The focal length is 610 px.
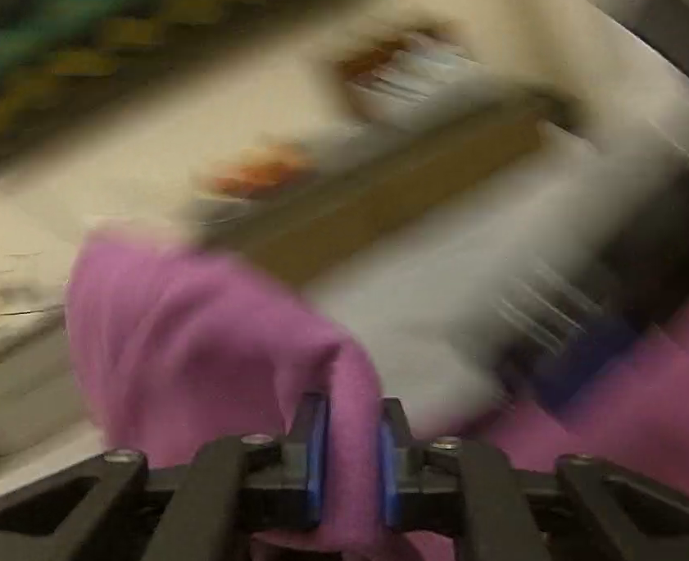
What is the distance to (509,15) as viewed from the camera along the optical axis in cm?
179.7

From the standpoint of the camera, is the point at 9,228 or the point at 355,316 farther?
the point at 9,228

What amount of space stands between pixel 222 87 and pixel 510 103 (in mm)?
781

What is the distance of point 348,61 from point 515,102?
0.489 metres

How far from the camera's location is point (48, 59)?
1.397m

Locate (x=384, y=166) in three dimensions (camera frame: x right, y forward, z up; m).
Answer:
(0.097, 1.438, 0.274)

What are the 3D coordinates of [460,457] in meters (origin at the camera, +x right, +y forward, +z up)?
(0.019, 0.096, -0.029)

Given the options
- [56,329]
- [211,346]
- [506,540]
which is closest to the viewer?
[506,540]

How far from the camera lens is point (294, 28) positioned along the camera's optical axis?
5.191 ft

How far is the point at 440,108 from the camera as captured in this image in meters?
1.542

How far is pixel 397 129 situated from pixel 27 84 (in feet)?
3.302

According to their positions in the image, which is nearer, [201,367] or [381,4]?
[201,367]

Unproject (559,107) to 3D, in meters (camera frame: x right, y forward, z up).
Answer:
(0.605, 1.575, 0.484)

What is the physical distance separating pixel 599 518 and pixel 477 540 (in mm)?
18

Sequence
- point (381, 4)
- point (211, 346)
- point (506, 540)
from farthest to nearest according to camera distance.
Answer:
point (381, 4), point (211, 346), point (506, 540)

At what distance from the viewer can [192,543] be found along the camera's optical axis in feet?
0.225

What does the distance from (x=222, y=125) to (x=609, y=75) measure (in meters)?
1.223

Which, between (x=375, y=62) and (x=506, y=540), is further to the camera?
(x=375, y=62)

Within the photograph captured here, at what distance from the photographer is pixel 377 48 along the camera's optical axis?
165.4cm

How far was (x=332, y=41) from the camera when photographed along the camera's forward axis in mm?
1623

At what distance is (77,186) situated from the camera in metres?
1.553

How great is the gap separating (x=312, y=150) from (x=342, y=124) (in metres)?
0.143

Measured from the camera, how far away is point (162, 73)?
151.3cm
